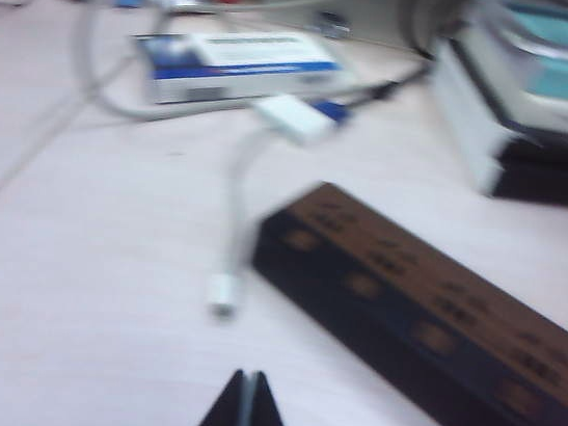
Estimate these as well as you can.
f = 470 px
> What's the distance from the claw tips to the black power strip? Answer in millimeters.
154 mm
